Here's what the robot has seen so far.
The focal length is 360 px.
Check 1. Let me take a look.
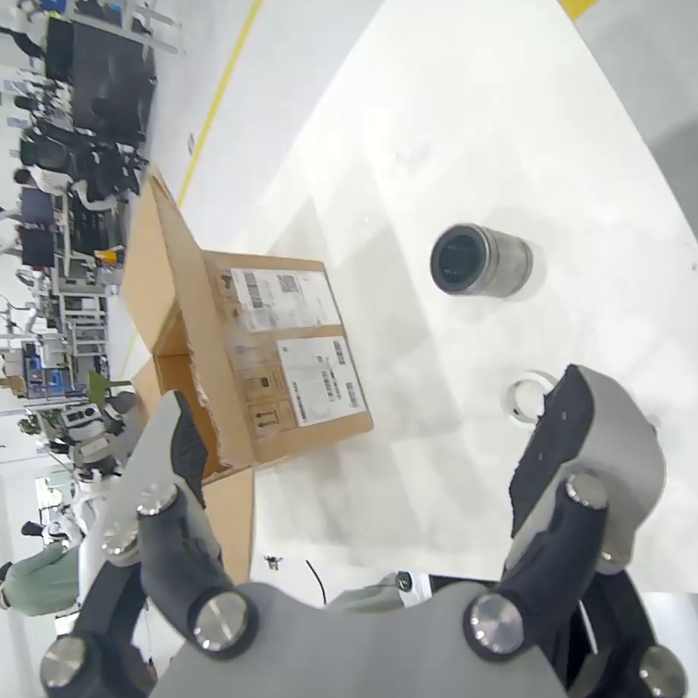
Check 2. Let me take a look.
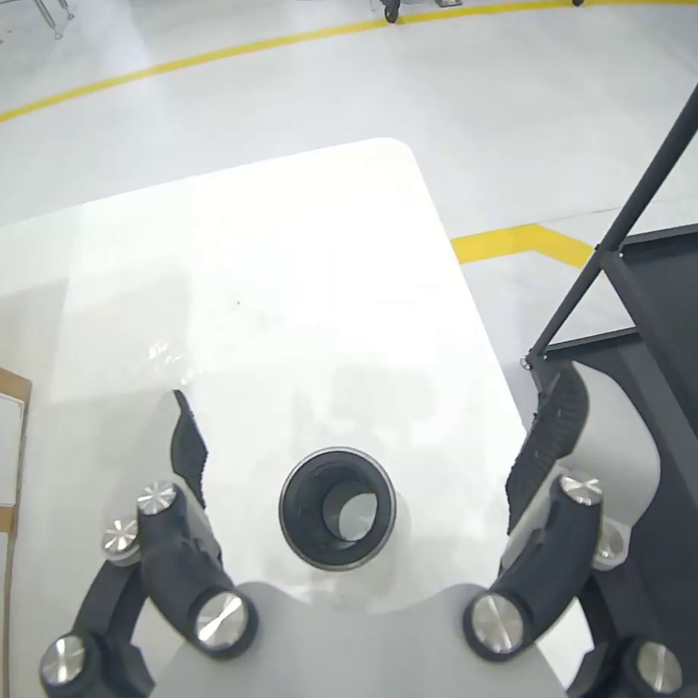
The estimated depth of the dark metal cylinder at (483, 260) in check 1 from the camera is 246 mm.
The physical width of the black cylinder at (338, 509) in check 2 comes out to 49 mm.
